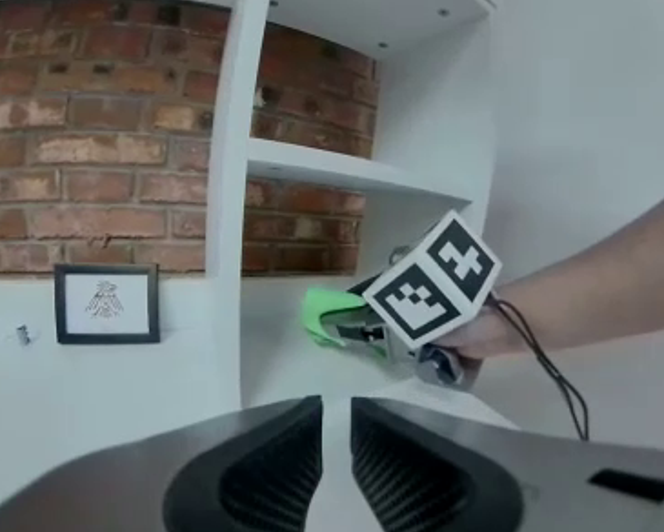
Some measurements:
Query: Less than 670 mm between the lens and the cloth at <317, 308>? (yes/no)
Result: yes
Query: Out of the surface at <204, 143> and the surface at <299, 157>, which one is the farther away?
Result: surface at <204, 143>
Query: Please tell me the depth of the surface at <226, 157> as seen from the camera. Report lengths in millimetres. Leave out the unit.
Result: 171
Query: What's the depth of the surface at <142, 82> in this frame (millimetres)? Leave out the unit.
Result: 340
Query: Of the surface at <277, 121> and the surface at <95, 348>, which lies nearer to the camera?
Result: surface at <95, 348>
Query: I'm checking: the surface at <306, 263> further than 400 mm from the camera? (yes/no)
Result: yes
